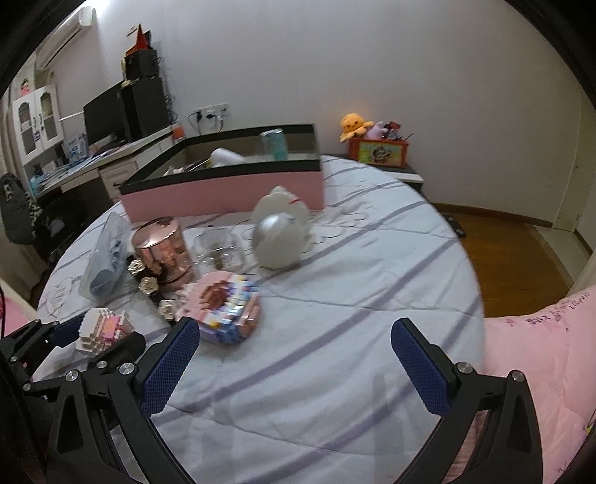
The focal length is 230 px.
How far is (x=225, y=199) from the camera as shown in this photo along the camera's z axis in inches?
9.77

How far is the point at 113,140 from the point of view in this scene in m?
1.135

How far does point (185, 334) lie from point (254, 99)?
54.98 inches

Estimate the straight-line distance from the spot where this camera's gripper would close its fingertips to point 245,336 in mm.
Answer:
36

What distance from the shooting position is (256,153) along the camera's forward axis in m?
0.412

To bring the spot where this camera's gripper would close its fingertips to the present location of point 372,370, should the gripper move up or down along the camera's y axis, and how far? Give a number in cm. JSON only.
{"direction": "down", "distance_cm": 3.0}

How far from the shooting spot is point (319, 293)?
0.532 feet

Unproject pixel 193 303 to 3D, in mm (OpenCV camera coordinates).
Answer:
(-65, 32, 137)

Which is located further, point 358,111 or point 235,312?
point 358,111

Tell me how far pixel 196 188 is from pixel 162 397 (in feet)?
0.744

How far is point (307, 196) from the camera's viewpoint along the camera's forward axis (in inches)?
9.51

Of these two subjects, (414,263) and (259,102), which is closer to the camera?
(414,263)

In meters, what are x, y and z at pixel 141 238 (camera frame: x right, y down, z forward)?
(-0.122, -0.013, 0.155)

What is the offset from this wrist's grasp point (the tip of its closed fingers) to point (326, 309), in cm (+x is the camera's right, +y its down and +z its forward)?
(2.1, 0.0, 2.3)

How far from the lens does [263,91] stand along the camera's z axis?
3.526 ft

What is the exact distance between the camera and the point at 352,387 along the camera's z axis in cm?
10.8

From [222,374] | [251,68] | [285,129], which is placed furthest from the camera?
[251,68]

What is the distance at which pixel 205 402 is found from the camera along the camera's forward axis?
105 millimetres

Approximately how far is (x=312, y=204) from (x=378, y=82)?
127.8 cm

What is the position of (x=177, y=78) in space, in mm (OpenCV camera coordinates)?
(-722, -1098, 976)

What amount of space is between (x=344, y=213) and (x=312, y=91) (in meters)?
1.209

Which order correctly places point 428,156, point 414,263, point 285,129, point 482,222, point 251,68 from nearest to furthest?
point 414,263, point 285,129, point 251,68, point 428,156, point 482,222

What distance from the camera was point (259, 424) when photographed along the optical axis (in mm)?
95

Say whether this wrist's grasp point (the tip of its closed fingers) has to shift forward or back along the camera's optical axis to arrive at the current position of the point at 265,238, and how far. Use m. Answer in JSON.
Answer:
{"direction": "forward", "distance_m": 0.038}

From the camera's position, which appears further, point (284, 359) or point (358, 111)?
point (358, 111)

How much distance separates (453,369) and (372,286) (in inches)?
4.07

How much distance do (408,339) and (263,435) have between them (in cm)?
8.6
